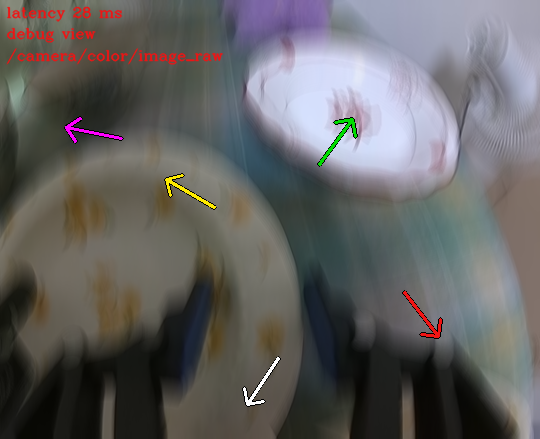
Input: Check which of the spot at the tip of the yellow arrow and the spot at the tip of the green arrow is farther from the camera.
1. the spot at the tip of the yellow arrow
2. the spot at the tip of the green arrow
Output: 2. the spot at the tip of the green arrow
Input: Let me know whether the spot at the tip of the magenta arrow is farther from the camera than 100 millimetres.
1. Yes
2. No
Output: 1. Yes
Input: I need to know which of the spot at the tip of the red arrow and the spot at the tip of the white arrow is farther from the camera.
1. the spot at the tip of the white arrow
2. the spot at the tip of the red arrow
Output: 2. the spot at the tip of the red arrow
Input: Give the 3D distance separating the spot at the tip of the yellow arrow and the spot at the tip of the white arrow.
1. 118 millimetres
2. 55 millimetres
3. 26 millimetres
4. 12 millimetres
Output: 1. 118 millimetres
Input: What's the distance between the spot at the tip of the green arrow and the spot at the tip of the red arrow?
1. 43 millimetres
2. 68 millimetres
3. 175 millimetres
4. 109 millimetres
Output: 3. 175 millimetres
